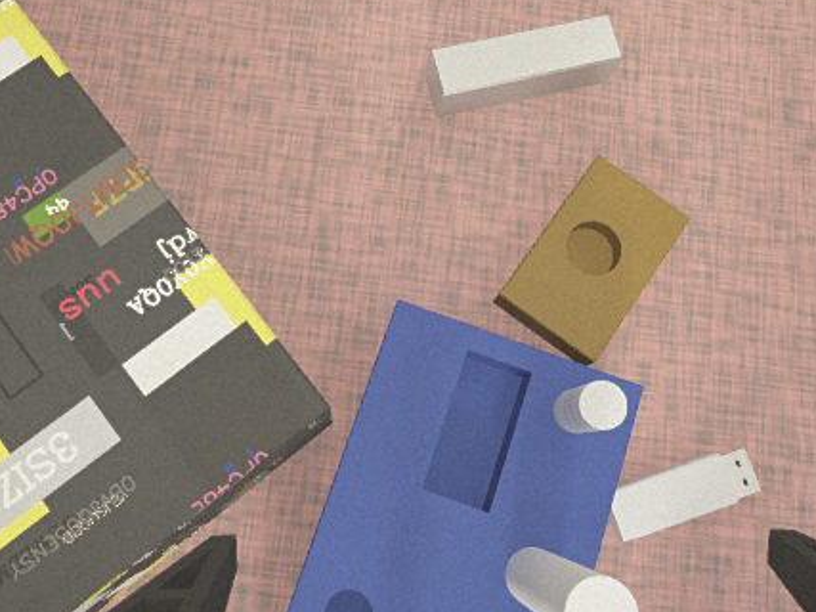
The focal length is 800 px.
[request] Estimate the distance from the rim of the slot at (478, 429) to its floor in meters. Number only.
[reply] 0.012
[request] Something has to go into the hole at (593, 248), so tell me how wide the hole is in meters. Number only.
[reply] 0.019
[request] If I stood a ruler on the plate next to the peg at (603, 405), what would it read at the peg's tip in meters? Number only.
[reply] 0.025
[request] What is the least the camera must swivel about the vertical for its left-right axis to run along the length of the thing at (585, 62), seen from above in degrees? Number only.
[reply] 14
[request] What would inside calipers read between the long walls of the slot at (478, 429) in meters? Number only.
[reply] 0.020
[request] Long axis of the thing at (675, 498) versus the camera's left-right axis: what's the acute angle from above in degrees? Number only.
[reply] 18
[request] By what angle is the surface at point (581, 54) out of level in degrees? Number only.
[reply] 2
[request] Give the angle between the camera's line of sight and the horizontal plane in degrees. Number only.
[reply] 78
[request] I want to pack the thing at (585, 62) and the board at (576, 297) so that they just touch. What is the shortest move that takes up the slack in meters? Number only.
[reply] 0.030
